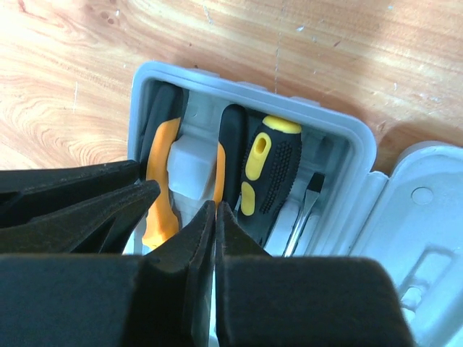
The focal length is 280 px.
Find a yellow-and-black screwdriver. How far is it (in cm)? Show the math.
Location: (272, 157)
Endpoints: (242, 172), (290, 188)
Size in pixels = sqrt((290 - 242)**2 + (188 - 172)**2) = 51 px
Actual size ~ 2.4 cm
Distance = focal length * actual size / size in pixels = 280 * 2.4 / 51 = 13.2 cm
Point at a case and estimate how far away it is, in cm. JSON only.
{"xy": [401, 220], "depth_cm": 13.1}
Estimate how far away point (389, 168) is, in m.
0.132
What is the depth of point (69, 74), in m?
0.191
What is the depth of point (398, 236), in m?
0.134
